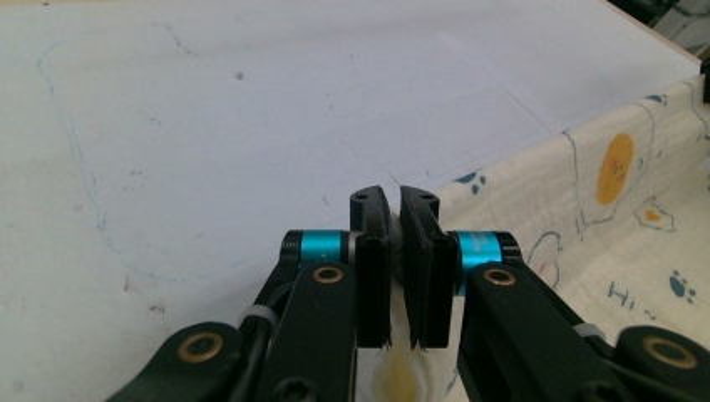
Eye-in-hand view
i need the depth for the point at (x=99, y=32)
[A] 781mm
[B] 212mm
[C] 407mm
B
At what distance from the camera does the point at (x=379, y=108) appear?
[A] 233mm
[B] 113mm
A
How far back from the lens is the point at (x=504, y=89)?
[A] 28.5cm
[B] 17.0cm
A
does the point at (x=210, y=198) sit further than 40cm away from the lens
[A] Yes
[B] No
B
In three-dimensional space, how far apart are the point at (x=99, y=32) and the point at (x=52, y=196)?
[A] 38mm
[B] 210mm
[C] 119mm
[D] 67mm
C
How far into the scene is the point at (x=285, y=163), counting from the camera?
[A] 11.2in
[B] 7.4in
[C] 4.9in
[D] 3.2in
B
